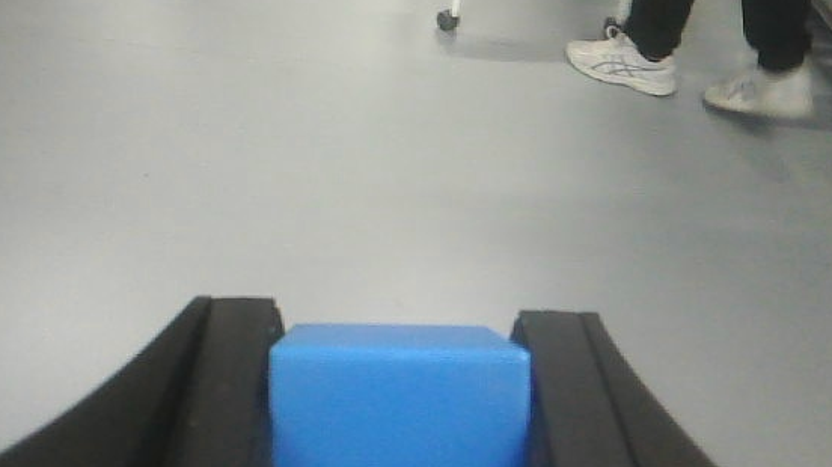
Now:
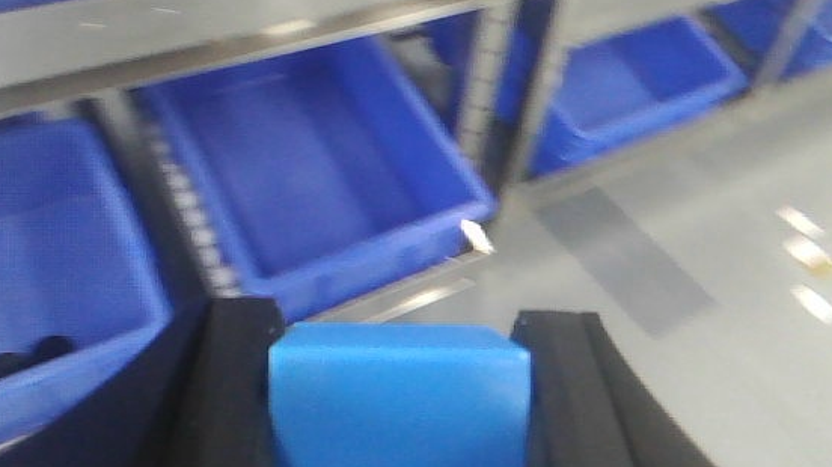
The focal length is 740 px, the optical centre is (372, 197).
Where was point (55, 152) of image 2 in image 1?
out of view
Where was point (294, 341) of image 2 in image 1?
on the gripper
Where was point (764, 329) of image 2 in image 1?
[519, 165]
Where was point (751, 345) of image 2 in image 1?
[511, 182]
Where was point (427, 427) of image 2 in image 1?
moved
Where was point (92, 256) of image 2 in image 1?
out of view
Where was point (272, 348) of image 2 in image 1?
on the gripper
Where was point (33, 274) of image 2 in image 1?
out of view
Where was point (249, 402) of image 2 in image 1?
on the gripper
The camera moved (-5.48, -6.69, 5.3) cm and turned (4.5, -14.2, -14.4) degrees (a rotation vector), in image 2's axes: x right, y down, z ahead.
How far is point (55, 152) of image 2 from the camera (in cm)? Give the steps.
Match in image 1: out of view, so can't triangulate
Depth by eye ≈ 94.7 cm
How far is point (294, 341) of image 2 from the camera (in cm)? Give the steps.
Match in image 1: it moves with the camera, so can't triangulate
Depth by eye ≈ 10.4 cm
